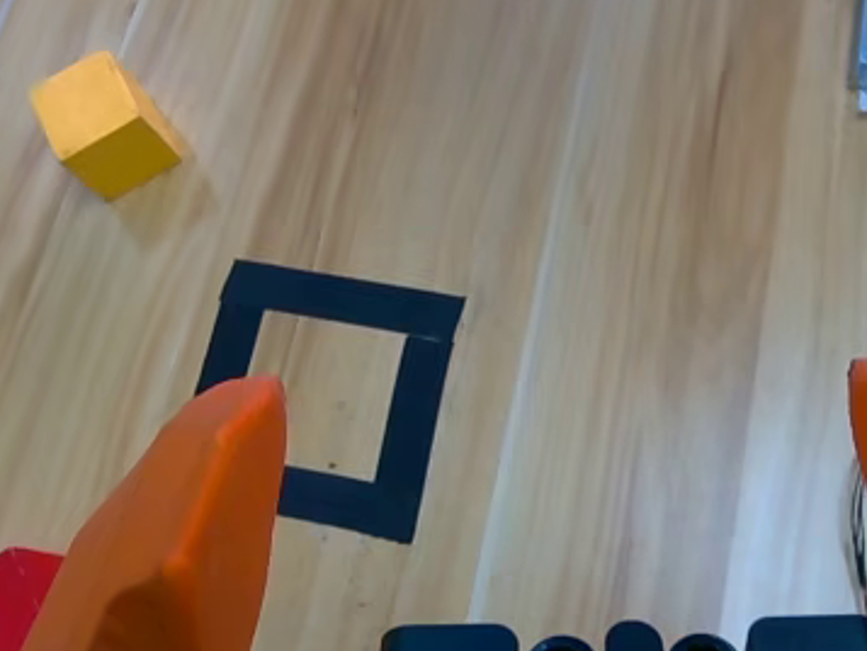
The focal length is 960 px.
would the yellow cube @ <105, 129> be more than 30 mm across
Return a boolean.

true

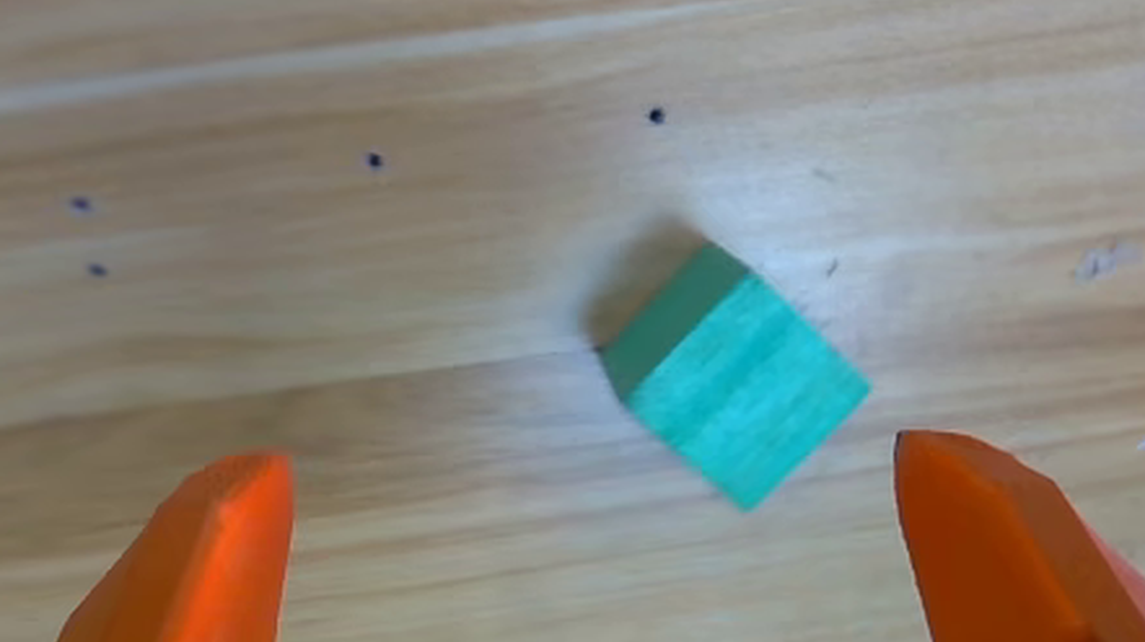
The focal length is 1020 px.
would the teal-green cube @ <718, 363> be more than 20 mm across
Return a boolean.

true

